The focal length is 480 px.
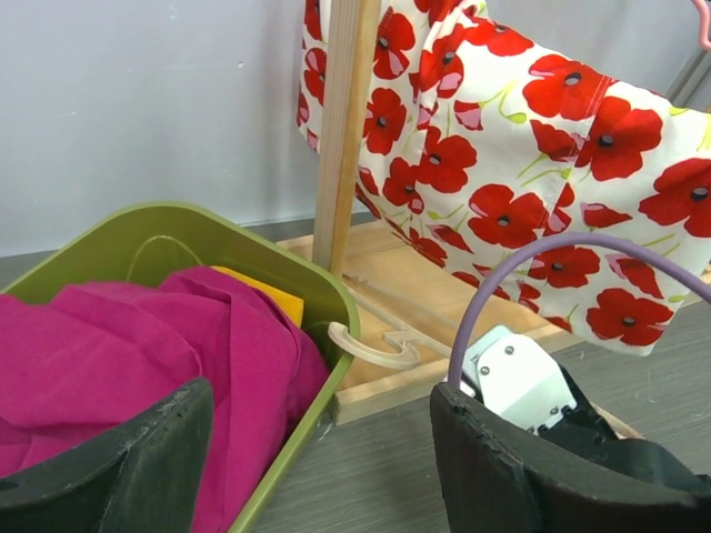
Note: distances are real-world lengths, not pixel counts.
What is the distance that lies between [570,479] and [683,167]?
0.310 meters

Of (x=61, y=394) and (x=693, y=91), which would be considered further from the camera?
(x=693, y=91)

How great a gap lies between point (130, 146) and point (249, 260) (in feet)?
0.756

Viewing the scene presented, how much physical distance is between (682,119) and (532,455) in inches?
12.04

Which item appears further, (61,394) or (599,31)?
(599,31)

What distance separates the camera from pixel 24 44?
46.0 cm

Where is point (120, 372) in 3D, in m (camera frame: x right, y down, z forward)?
(-0.157, 0.071, 0.310)

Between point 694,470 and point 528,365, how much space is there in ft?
1.238

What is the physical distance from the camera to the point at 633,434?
0.525m

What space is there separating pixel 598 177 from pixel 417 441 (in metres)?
0.306

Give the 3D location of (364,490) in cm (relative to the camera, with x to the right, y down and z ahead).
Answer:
(0.9, 21.4, 45.8)

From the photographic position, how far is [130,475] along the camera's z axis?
79mm

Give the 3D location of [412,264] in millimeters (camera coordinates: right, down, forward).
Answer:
(74, -2, 639)

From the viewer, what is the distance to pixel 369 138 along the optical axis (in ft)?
1.437

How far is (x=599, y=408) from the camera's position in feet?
1.781

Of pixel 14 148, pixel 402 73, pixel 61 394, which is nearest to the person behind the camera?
pixel 61 394

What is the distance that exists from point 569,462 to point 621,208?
0.310 meters

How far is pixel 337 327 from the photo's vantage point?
15.38 inches

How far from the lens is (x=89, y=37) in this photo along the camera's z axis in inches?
18.36

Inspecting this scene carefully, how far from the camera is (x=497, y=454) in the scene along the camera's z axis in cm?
8.7

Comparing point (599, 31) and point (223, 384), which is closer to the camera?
point (223, 384)

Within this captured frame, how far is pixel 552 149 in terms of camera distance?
1.120 feet

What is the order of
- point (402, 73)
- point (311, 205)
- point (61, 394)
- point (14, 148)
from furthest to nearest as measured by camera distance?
1. point (311, 205)
2. point (14, 148)
3. point (402, 73)
4. point (61, 394)
